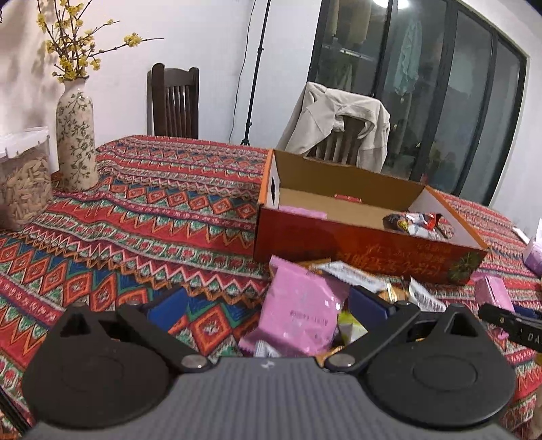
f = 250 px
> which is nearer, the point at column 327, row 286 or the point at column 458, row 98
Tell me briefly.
The point at column 327, row 286, by the look of it.
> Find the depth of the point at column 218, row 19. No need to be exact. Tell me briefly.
Close to 100 centimeters.
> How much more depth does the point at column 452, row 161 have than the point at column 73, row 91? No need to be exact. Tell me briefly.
Estimated 168 centimeters.
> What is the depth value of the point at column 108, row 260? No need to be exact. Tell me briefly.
It's about 22 centimeters away.
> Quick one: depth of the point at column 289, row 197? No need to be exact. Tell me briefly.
It's roughly 43 centimeters from the lens.
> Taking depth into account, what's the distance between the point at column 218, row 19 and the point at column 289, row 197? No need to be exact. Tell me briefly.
That's roughly 123 centimeters.
